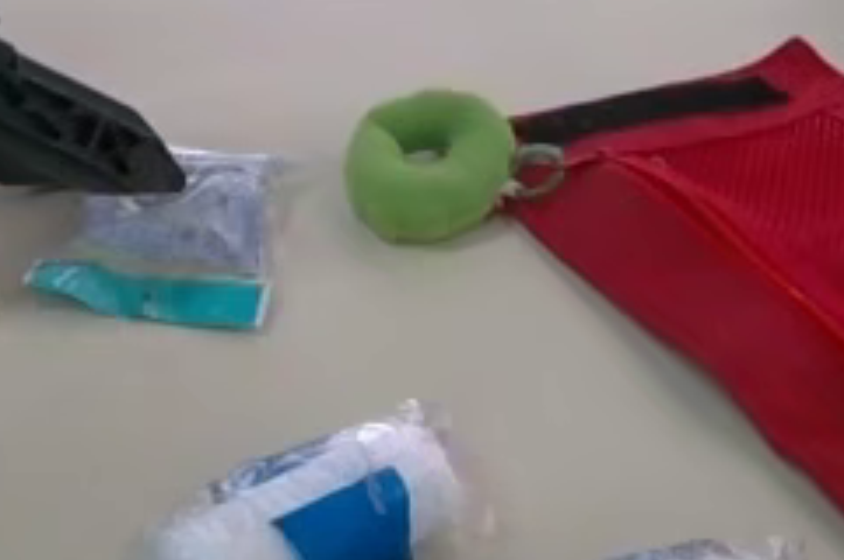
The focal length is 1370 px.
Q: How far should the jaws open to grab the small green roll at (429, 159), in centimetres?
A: 5.7 centimetres
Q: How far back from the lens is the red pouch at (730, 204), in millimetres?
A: 463 millimetres
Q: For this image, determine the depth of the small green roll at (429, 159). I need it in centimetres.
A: 49.4 centimetres
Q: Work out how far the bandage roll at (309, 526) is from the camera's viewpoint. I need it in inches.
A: 12.5 inches
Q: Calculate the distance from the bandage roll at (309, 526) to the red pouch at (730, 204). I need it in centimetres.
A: 21.8 centimetres
